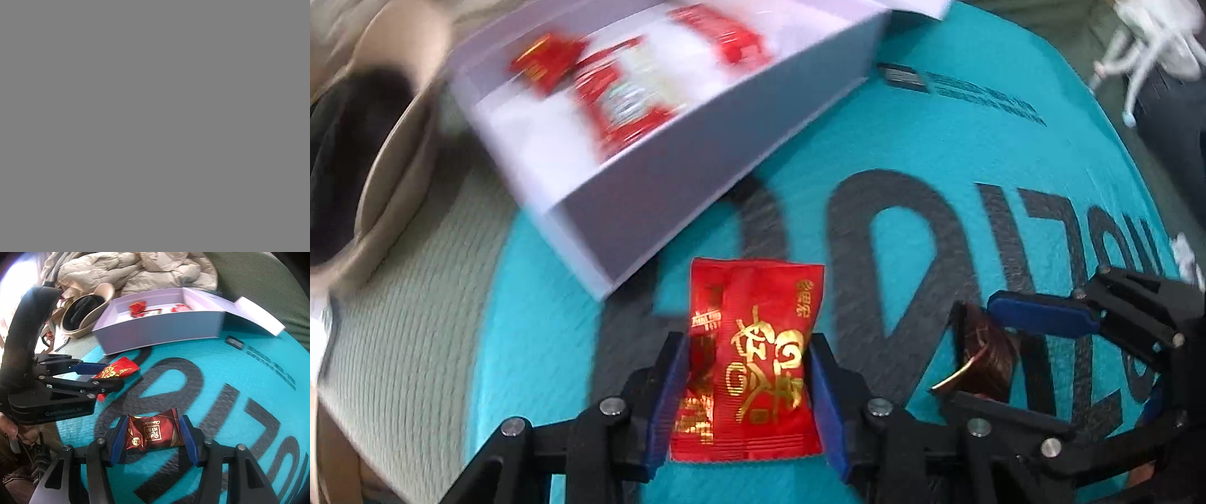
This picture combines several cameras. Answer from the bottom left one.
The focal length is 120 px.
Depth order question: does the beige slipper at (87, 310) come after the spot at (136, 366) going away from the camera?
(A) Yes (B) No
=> A
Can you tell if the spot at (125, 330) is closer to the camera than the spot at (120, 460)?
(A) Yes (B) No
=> B
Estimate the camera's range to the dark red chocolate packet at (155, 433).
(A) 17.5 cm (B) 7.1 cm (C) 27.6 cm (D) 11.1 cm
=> D
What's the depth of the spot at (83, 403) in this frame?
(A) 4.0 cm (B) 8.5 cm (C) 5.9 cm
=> B
